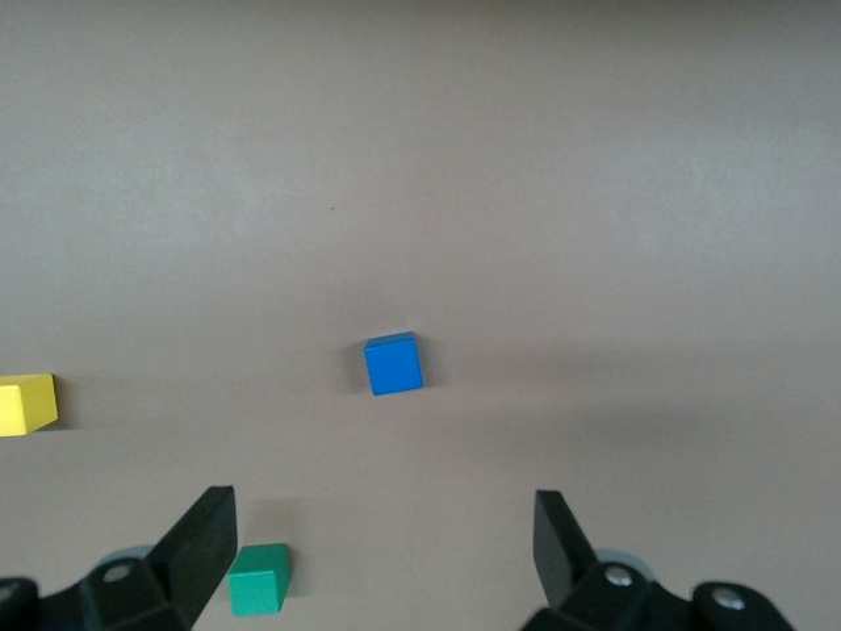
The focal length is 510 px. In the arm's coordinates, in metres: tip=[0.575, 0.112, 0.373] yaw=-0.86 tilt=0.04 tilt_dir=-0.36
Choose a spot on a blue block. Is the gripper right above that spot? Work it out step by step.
Blue block: pixel (392, 360)
Going straight down, the gripper lands at: (396, 346)
Offset right in the image ≈ -0.005 m
Offset up in the image ≈ -0.015 m
Image right, in the arm's axes = (cos(yaw), sin(yaw)) = (cos(-0.86), sin(-0.86)) = (0.652, -0.758)
Image up, in the arm's axes = (-sin(yaw), cos(yaw)) = (0.758, 0.652)
Move = offset right · image right + offset up · image up = -0.005 · (0.652, -0.758) + (-0.015) · (0.758, 0.652) = (-0.015, -0.006) m
Goal = tip + move = (0.575, 0.112) + (-0.015, -0.006) = (0.560, 0.106) m
Distance to move = √((-0.015)² + (-0.006)²) = 0.016 m
Lined up (within 0.02 m)? 0.016 < 0.02, so yes
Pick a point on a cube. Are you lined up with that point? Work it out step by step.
Cube: pixel (258, 575)
Going straight down, the gripper lands at: (396, 346)
Offset right in the image ≈ -0.146 m
Offset up in the image ≈ -0.236 m
Image right, in the arm's axes = (cos(yaw), sin(yaw)) = (cos(-0.86), sin(-0.86)) = (0.652, -0.758)
Image up, in the arm's axes = (-sin(yaw), cos(yaw)) = (0.758, 0.652)
Move = offset right · image right + offset up · image up = -0.146 · (0.652, -0.758) + (-0.236) · (0.758, 0.652) = (-0.274, -0.043) m
Goal = tip + move = (0.575, 0.112) + (-0.274, -0.043) = (0.301, 0.069) m
Distance to move = √((-0.274)² + (-0.043)²) = 0.277 m
Lined up (within 0.02 m)? 0.277 ≥ 0.02, so no
